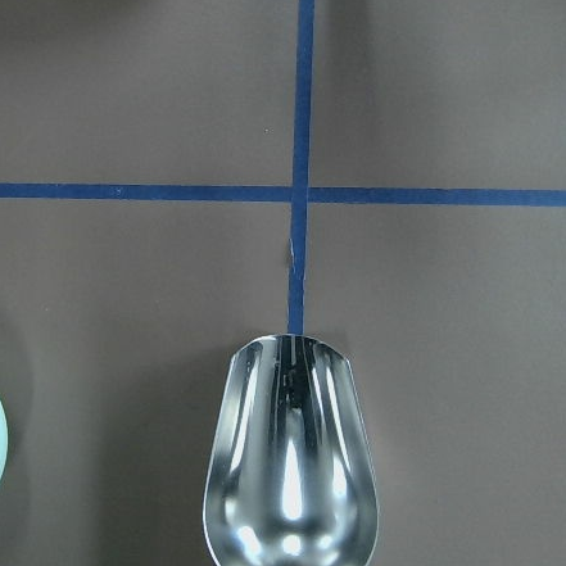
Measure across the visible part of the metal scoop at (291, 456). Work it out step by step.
Actual span ≈ 9.3 cm
Opposite edges: (212, 456), (370, 456)
Apparent span = 370 - 212 = 158 px
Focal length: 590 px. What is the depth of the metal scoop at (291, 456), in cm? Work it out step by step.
Depth = focal length · actual span / apparent span = 590 · 9.3 / 158 = 34.7 cm
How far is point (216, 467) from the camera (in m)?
0.35
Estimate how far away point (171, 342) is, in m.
0.38
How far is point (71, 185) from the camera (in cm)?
39.7
